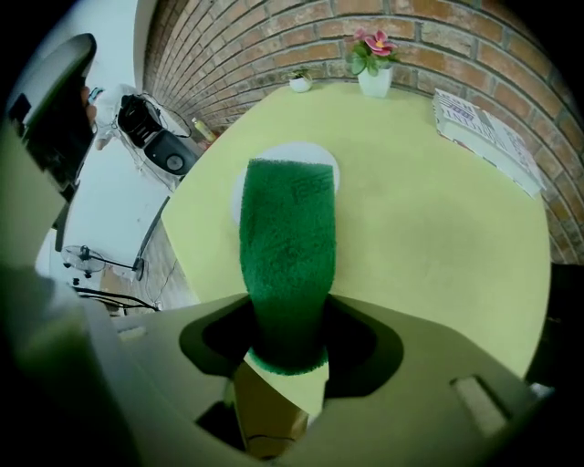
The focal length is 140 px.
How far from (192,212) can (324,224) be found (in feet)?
0.902

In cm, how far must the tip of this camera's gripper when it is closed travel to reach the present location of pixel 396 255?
11.3

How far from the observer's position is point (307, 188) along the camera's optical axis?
70 millimetres

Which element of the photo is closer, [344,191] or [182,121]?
[344,191]

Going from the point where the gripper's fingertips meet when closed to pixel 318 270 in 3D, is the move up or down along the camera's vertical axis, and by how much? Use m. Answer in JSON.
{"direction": "up", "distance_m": 0.031}

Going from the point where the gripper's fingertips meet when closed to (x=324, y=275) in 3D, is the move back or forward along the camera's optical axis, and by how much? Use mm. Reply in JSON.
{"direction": "back", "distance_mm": 34}

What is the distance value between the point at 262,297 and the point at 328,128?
0.266 metres

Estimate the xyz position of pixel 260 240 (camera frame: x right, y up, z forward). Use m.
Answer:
(-0.016, -0.006, 0.070)

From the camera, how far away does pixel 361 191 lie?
148 mm

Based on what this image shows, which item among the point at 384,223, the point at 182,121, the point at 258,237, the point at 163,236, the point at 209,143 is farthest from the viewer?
the point at 163,236

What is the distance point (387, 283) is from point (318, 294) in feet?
0.276

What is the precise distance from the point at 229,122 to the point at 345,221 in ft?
3.616

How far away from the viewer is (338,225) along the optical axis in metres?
0.143

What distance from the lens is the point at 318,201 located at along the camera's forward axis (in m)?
0.071

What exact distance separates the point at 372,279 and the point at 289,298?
0.090 metres

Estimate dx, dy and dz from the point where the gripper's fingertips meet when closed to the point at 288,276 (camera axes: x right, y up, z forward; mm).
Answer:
(6, 28, -36)

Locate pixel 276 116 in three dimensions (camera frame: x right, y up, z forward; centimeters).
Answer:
(-3.7, 27.5, 27.9)

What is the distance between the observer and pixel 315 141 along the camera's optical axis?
201 mm

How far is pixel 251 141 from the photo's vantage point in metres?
0.264

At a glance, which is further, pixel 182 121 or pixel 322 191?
pixel 182 121

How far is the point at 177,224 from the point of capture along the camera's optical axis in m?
0.250

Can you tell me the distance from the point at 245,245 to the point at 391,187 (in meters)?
0.167

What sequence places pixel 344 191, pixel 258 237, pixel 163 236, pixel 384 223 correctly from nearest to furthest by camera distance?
pixel 258 237, pixel 384 223, pixel 344 191, pixel 163 236

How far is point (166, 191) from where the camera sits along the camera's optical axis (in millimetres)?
1133

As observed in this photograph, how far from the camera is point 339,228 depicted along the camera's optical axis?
0.466 feet

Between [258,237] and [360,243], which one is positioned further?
[360,243]

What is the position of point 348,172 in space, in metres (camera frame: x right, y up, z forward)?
(0.072, 0.072, 0.162)
